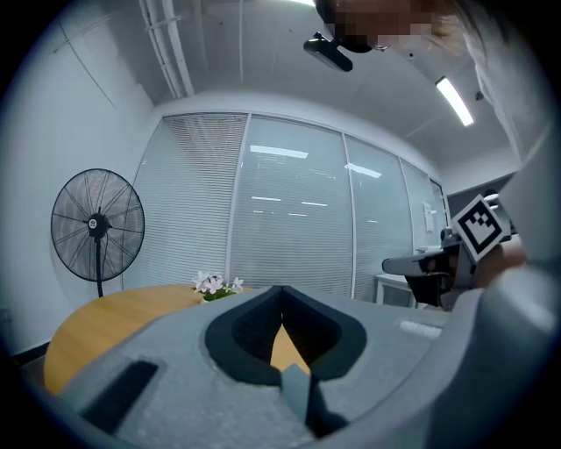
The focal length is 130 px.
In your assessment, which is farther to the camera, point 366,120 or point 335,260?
point 366,120

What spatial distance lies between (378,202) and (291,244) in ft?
3.673

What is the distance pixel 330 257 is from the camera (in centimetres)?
108.0

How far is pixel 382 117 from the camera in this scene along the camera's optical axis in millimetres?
1652

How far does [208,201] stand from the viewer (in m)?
0.962

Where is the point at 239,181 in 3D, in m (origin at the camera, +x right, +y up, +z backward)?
(-0.333, 0.328, -1.032)

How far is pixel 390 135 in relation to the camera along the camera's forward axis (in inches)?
63.11

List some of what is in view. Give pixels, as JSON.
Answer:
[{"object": "black pedestal fan", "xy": [97, 224]}]

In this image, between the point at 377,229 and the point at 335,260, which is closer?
the point at 335,260

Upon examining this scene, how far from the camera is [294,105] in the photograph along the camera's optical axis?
1280mm

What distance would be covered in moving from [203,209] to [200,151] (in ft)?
1.833

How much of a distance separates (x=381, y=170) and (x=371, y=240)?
0.950 m

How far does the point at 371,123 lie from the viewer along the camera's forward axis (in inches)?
60.20

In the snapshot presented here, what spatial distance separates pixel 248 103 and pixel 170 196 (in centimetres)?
129.4

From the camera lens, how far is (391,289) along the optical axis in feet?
3.451

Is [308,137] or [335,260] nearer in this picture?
[335,260]

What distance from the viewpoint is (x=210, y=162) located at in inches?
39.82

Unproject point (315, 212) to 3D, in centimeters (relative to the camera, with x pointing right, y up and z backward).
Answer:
(29.9, 8.0, -111.5)
